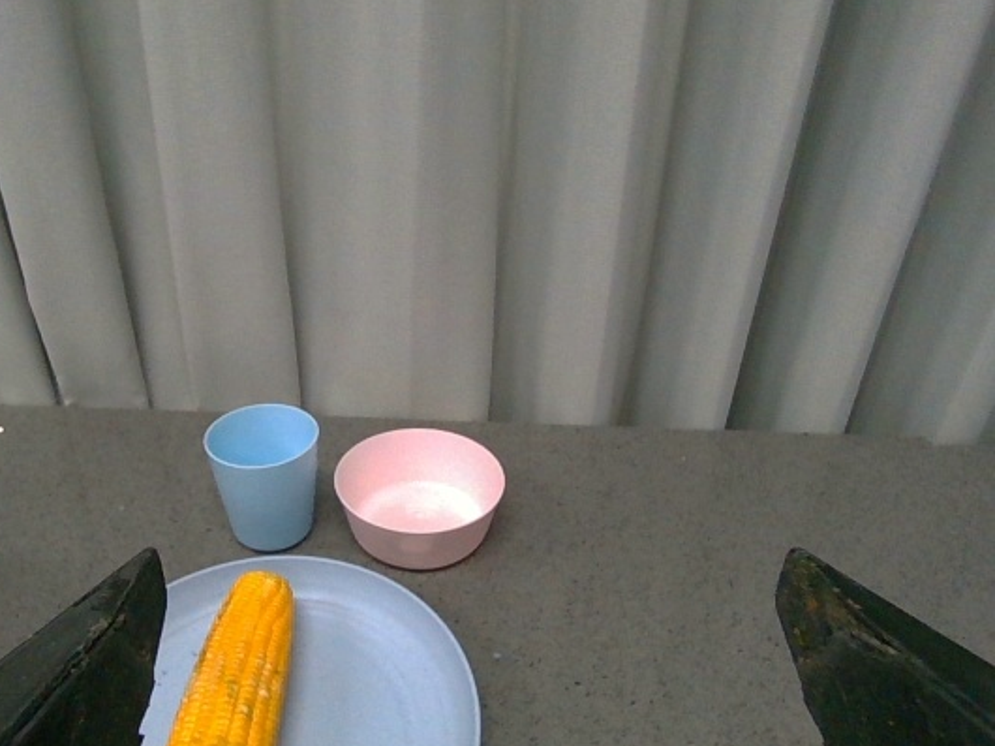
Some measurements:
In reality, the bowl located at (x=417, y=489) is 0.11 meters wide.
